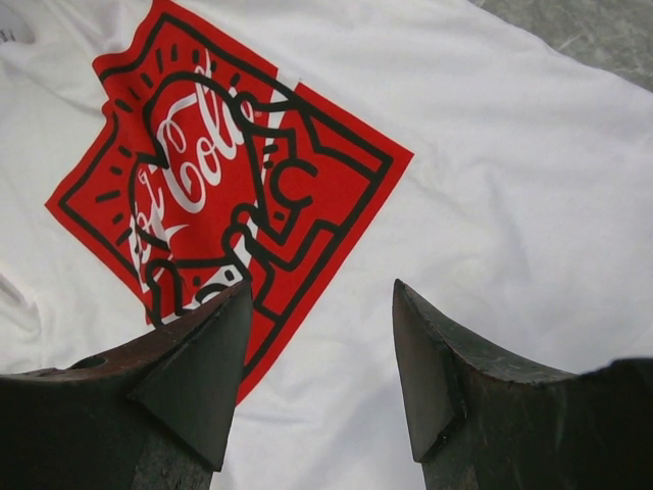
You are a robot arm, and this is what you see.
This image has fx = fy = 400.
Estimate the distance from the camera to pixel <352, 94>.
Options: 21 cm | 30 cm
Answer: 30 cm
between pixel <288, 190> and pixel <621, 364> which is further from camera
Options: pixel <621, 364> | pixel <288, 190>
Answer: pixel <288, 190>
How long would a straight line from pixel <621, 364> to pixel <462, 232> be?
Options: 38 cm | 26 cm
Answer: 26 cm
Estimate how far from the lens pixel <117, 450> is.
Options: 6 cm | 12 cm | 2 cm | 3 cm
Answer: 6 cm
depth from camera for pixel <462, 232>
Options: 14 cm | 29 cm
Answer: 29 cm
Would pixel <403, 164> be more than 20 cm from the camera in this shot?
Options: Yes | No
Answer: Yes
Is pixel <386, 236> less than 18 cm from the camera?
Options: No | Yes
Answer: No
